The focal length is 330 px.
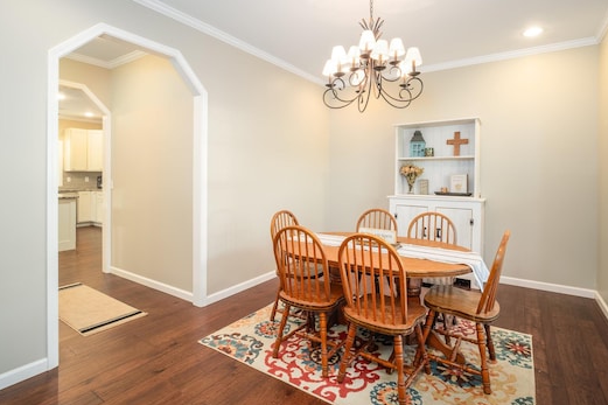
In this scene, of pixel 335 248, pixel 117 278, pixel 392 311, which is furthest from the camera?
pixel 117 278

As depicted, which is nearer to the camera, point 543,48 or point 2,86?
point 2,86

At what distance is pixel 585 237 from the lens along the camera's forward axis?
355 cm

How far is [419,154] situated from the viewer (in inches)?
170

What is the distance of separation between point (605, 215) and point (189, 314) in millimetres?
3989

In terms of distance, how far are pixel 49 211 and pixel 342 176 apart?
12.3 feet

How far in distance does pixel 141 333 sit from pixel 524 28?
443cm

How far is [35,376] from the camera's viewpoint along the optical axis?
2.08 meters

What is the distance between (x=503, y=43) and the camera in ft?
11.6

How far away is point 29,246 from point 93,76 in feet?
8.88

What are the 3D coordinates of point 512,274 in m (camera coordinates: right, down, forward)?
(2.43, 0.84, 3.95)

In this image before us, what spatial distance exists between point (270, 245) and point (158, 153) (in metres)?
1.72

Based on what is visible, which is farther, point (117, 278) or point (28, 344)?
point (117, 278)

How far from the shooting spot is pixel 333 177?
5178mm

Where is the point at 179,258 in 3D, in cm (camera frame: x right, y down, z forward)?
(-133, 59, 347)

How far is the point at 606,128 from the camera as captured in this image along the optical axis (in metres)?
3.13

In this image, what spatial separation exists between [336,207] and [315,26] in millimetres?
2743

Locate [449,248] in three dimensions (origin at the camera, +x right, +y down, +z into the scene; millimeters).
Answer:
(1156, 358, 2669)

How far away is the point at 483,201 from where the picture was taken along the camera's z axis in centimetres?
374

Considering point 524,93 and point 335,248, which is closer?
point 335,248

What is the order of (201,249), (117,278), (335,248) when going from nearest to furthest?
(335,248), (201,249), (117,278)

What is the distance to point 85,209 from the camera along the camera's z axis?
7834mm

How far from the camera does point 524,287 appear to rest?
3.87 m
